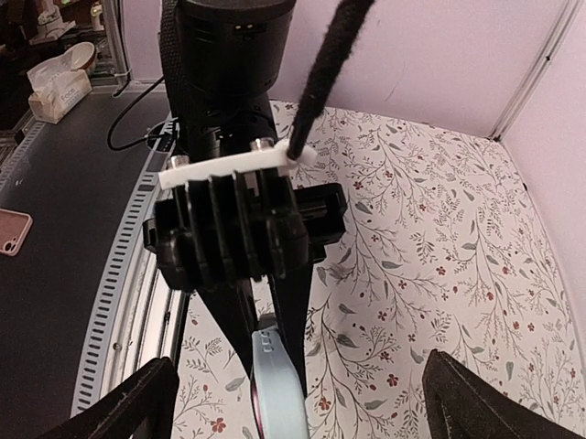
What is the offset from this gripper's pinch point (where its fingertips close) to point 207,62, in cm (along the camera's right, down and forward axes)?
(-4.2, -12.4, 3.5)

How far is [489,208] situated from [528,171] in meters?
0.230

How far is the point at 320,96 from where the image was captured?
0.230 feet

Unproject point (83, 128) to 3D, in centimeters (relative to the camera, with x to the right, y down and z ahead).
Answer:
(-46.3, -19.6, 56.0)

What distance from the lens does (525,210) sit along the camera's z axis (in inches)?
22.67

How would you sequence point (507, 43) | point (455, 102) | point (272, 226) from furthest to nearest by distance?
point (455, 102) → point (507, 43) → point (272, 226)

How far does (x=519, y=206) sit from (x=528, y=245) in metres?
0.108

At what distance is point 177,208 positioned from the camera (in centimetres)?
6.5

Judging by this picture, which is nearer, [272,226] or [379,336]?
[272,226]

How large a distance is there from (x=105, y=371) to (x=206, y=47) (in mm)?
392

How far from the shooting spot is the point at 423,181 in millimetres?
575

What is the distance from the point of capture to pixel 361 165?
578 millimetres

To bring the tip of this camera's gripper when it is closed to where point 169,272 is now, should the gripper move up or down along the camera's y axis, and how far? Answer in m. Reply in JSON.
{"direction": "up", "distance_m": 0.041}

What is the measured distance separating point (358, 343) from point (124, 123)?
61.1cm

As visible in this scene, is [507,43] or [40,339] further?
[507,43]

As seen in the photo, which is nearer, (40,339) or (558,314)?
(40,339)

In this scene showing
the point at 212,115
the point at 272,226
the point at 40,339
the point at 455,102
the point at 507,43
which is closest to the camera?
the point at 272,226

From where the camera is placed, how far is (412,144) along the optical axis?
25.22 inches

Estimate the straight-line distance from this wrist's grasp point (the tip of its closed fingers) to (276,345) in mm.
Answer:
32

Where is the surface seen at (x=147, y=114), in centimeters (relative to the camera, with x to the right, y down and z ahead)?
(-31.6, -22.1, 59.7)

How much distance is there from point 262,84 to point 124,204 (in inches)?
16.15

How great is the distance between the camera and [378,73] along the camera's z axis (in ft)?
2.187

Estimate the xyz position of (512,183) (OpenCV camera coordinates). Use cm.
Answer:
(52.2, -8.2, 62.1)

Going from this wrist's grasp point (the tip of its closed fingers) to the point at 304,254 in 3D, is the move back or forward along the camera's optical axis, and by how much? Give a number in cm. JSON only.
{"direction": "back", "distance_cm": 2.4}

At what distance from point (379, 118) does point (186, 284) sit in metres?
0.697

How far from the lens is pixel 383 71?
0.662m

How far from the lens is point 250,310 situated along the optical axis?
0.137m
